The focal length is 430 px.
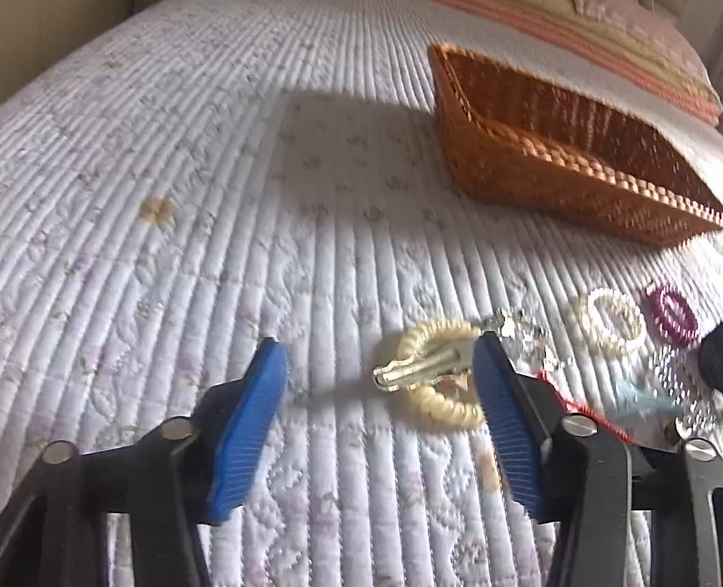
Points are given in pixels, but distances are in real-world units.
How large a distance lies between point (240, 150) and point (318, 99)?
0.376 feet

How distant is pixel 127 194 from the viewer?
0.701 ft

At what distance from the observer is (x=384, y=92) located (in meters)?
0.382

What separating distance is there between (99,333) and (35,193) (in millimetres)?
113

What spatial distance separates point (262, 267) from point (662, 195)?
0.904 ft

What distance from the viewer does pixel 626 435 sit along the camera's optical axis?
18.7 centimetres

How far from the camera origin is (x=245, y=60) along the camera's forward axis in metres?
0.367

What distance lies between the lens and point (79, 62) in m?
0.307

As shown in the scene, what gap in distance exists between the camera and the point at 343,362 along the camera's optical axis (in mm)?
184

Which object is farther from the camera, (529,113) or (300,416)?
(529,113)

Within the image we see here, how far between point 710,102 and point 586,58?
64.1 centimetres

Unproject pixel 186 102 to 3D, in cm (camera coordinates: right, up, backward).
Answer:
(-13.9, 14.4, -29.0)

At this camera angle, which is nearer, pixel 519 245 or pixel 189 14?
pixel 519 245

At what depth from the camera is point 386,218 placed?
0.841ft

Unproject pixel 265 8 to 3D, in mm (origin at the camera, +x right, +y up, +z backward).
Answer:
(-150, 416, -521)

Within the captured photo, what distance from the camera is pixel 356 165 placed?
0.285 metres

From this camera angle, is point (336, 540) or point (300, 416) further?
point (300, 416)

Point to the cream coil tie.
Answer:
(438, 370)
